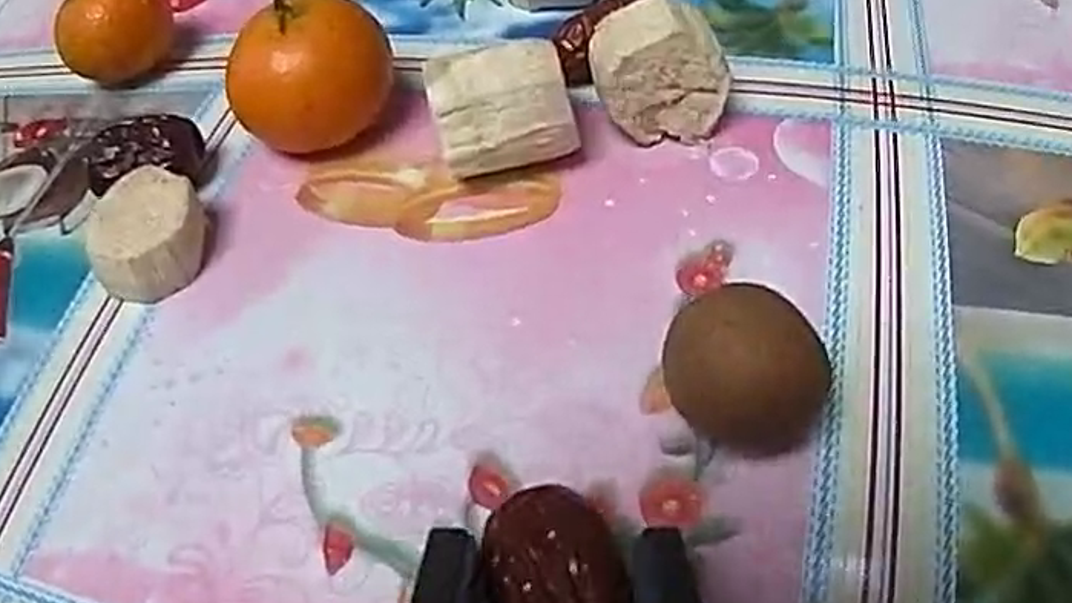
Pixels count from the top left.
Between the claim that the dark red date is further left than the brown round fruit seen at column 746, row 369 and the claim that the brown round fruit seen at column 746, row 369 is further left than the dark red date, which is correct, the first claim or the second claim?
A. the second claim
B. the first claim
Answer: B
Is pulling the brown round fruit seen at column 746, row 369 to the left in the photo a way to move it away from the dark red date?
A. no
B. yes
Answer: A
